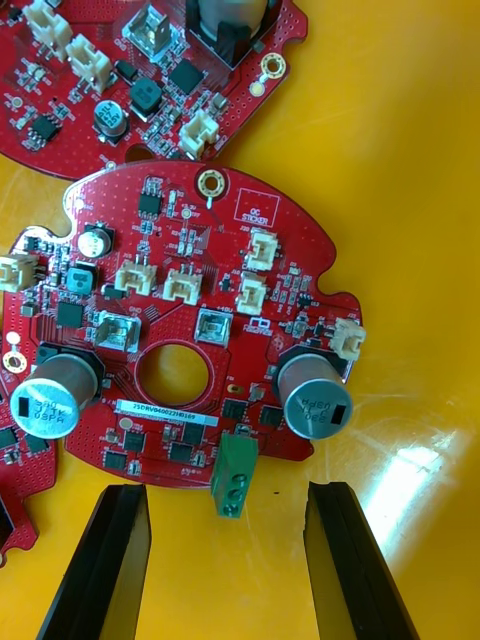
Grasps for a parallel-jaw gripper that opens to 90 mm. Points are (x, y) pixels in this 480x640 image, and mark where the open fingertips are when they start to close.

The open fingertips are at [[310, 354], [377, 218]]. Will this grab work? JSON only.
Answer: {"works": false, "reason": "misses"}

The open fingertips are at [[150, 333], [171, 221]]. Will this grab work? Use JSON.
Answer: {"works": true}

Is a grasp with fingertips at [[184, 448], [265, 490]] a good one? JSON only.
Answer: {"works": true}

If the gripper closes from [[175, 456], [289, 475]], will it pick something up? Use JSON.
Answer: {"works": true}

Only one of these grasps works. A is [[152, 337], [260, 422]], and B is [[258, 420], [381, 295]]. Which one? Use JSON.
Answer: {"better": "B", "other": "slips"}

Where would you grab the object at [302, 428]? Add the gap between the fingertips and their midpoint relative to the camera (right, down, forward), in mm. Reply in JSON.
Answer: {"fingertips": [[208, 343], [408, 403]], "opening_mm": 56, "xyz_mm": [21, 17, 102]}

